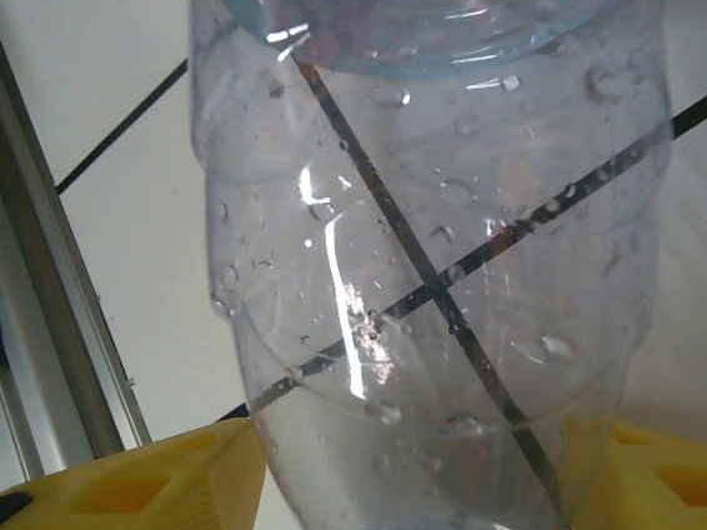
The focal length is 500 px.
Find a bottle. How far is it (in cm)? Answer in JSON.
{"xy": [431, 135], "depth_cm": 11.4}
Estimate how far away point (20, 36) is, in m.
0.182
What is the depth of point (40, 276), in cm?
17.0
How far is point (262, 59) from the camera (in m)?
0.134
